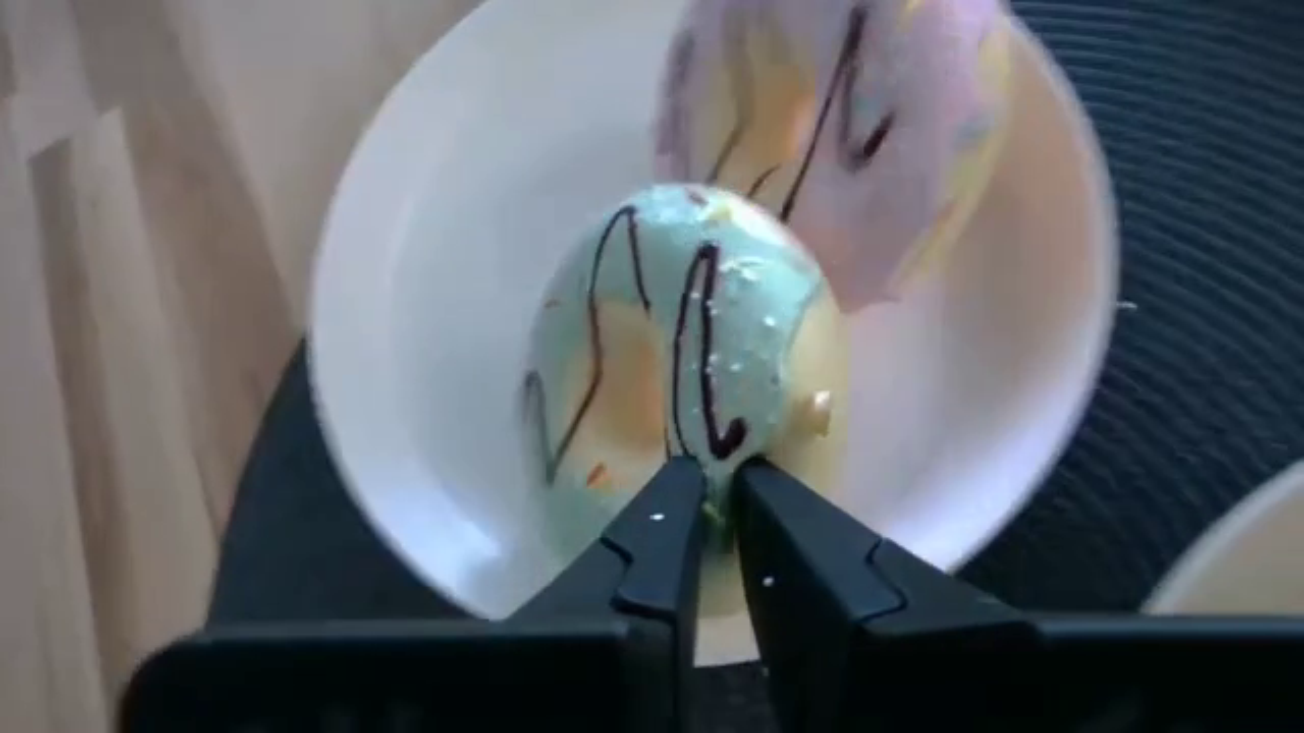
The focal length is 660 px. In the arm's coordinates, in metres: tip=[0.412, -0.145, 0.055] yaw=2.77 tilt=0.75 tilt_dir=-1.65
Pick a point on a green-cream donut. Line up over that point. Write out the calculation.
Green-cream donut: at (683, 349)
Spot straight below the gripper: (764, 521)
Gap right in the image ~ -0.004 m
Gap up in the image ~ 0.020 m
Image right, in the arm's axes = (cos(yaw), sin(yaw)) = (cos(2.77), sin(2.77)) = (-0.932, 0.363)
Image up, in the arm's axes = (-sin(yaw), cos(yaw)) = (-0.363, -0.932)
Move = gap right * image right + gap up * image up = -0.004 * (-0.932, 0.363) + 0.020 * (-0.363, -0.932) = (-0.004, -0.020) m
New position = tip + move = (0.412, -0.145) + (-0.004, -0.020) = (0.408, -0.165) m
Distance to move = sqrt((-0.004)**2 + (-0.020)**2) = 0.02040 m
Already lined up (within 0.02 m)? 0.02040 >= 0.02, so no
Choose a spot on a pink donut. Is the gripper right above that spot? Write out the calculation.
Pink donut: at (836, 123)
Spot straight below the gripper: (764, 521)
Gap right in the image ~ 0.024 m
Gap up in the image ~ 0.071 m
Image right, in the arm's axes = (cos(yaw), sin(yaw)) = (cos(2.77), sin(2.77)) = (-0.932, 0.363)
Image up, in the arm's axes = (-sin(yaw), cos(yaw)) = (-0.363, -0.932)
Move = gap right * image right + gap up * image up = 0.024 * (-0.932, 0.363) + 0.071 * (-0.363, -0.932) = (-0.048, -0.057) m
New position = tip + move = (0.412, -0.145) + (-0.048, -0.057) = (0.364, -0.202) m
Distance to move = sqrt((-0.048)**2 + (-0.057)**2) = 0.075 m
Lined up (within 0.02 m)? 0.075 >= 0.02, so no
